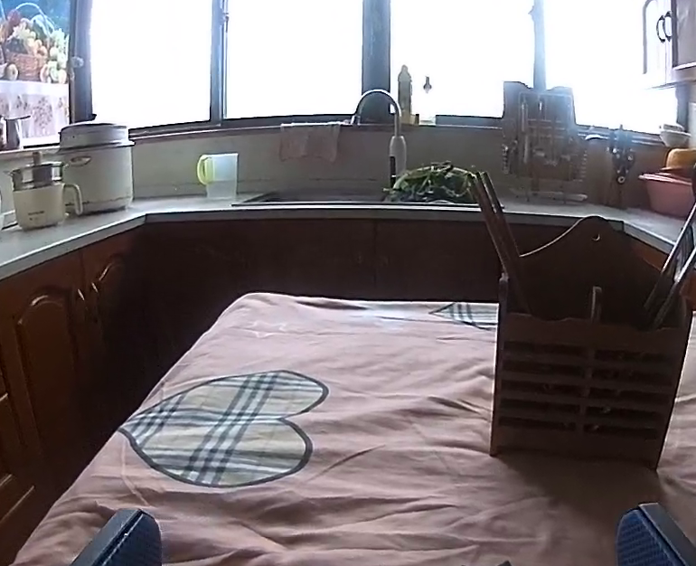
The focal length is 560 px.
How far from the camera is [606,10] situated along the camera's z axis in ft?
6.525

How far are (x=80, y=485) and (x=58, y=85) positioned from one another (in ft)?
7.657

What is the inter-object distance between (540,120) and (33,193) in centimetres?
162.6

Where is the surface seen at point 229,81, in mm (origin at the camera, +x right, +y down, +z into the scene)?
(-515, -873, 2269)

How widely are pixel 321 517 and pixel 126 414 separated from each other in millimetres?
1394

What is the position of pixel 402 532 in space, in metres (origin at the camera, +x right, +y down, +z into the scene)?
(0.032, 0.152, 0.315)

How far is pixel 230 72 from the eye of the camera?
7.413 ft

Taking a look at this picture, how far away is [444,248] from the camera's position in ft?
5.081

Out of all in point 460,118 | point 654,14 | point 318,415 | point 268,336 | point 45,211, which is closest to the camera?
point 318,415

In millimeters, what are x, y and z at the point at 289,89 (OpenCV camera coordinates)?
(-250, -819, 2250)

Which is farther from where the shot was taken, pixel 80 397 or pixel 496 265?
pixel 496 265

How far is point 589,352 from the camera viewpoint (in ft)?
1.227

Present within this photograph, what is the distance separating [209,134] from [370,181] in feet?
2.218

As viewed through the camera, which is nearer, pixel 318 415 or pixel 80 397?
pixel 318 415

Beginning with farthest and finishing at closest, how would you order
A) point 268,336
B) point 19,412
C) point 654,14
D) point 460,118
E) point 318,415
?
point 460,118, point 654,14, point 19,412, point 268,336, point 318,415

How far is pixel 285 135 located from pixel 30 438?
1412 millimetres

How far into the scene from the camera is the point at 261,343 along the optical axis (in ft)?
2.127

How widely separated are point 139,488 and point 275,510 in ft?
0.331

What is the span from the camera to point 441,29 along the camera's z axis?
6.935 feet

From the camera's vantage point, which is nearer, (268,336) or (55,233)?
(268,336)

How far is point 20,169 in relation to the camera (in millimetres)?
1418

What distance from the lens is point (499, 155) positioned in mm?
1977

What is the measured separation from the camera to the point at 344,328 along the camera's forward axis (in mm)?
699
